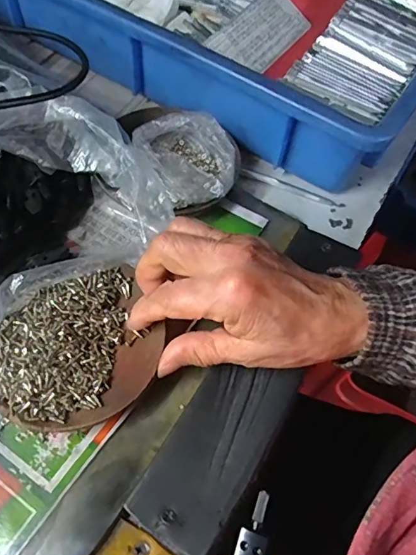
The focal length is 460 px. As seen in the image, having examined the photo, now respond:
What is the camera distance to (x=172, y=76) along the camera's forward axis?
379 mm

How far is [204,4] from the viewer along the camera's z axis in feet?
1.671

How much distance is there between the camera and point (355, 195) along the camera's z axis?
0.385 meters

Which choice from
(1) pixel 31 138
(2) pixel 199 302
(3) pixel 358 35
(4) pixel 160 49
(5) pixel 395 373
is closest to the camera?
(2) pixel 199 302

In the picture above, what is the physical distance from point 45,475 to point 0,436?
3.6cm

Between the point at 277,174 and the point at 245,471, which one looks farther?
the point at 277,174

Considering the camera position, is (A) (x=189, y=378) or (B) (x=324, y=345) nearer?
(B) (x=324, y=345)

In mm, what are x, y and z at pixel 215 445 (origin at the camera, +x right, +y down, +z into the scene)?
(4, 95, 258)

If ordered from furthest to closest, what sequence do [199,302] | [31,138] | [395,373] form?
[31,138]
[395,373]
[199,302]

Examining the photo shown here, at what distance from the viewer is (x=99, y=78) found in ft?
1.437

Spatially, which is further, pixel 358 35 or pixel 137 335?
pixel 358 35

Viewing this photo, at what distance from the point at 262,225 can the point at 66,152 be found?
0.158 m

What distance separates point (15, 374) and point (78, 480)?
0.227ft

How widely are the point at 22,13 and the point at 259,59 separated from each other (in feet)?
0.754

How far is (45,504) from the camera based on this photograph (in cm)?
24.0

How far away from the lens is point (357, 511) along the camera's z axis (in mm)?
755

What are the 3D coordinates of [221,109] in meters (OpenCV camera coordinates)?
(0.011, -0.137, 0.375)

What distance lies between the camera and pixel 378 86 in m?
0.414

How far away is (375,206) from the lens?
0.381 meters

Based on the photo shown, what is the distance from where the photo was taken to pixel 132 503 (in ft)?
0.780

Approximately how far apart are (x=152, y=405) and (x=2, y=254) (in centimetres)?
13.7

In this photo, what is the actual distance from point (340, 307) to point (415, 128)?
0.269 metres

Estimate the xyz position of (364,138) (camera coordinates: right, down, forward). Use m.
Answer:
(0.103, -0.092, 0.309)
